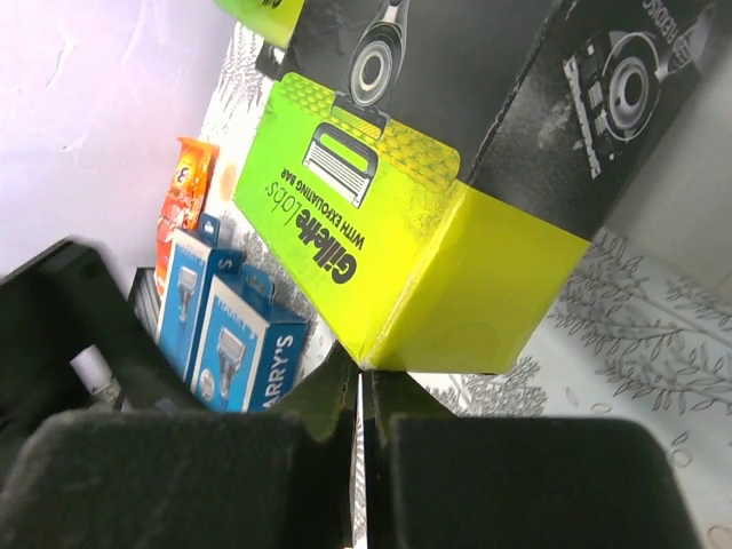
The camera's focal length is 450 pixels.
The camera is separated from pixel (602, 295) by 18.4 centimetres.
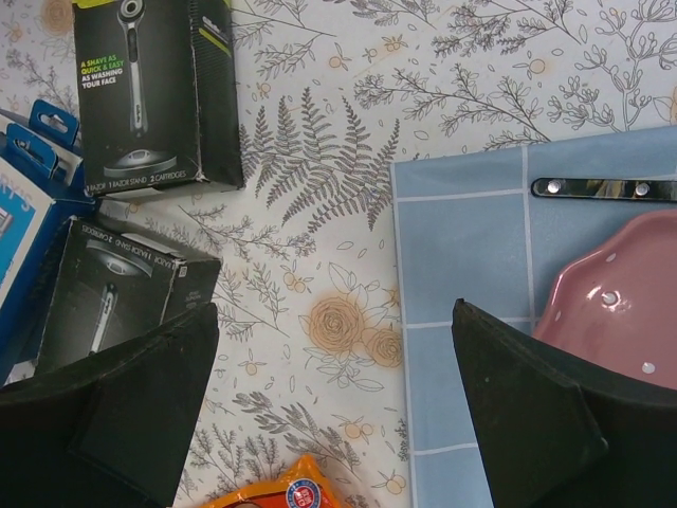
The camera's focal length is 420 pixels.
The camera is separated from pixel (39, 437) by 6.1 centimetres.
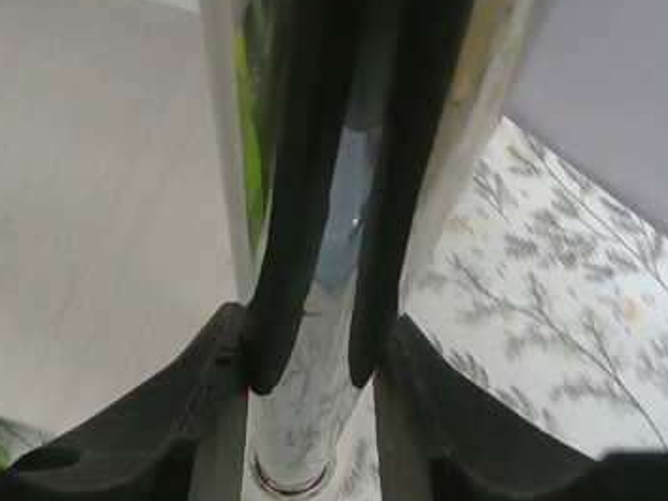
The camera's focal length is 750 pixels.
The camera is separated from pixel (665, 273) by 38.7 centimetres.
